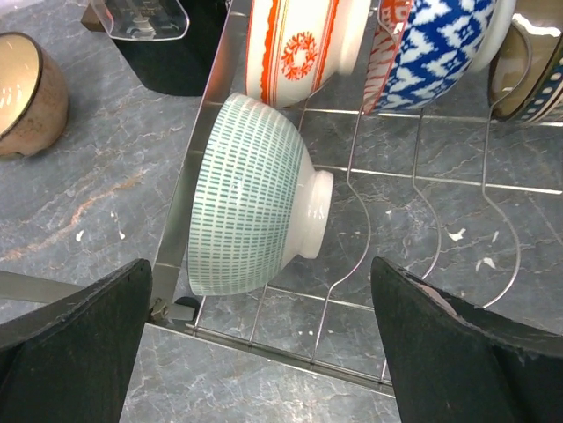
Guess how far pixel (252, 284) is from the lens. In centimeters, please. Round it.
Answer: 17 centimeters
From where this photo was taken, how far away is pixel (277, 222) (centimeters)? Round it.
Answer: 17 centimeters
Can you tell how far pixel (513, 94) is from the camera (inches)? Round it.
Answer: 8 inches
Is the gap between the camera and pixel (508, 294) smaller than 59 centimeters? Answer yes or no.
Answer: yes
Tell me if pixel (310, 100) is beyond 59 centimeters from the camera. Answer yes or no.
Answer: no
